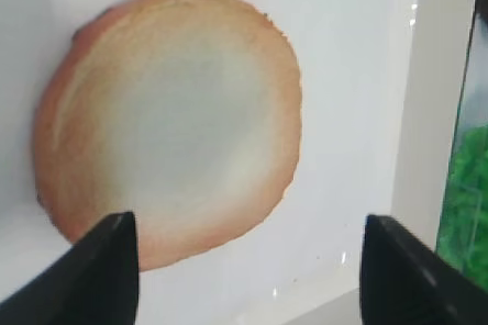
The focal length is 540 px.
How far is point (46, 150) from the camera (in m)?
0.155
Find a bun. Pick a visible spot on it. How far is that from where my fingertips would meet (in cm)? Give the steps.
Where the fingertips would meet: pixel (251, 235), depth ≈ 12.1 cm
Bun: pixel (166, 122), depth ≈ 16.8 cm
Forward = object depth - fingertip depth = 16.8 - 12.1 = 4.7 cm
Right of the fingertips ≈ -2.6 cm
Down from the fingertips ≈ -2.5 cm
Straight-line distance = sqrt(forward^2 + right^2 + down^2) = sqrt(4.7^2 + (-2.6)^2 + (-2.5)^2) = 5.9 cm
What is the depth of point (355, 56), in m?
0.232
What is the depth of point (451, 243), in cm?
28.8
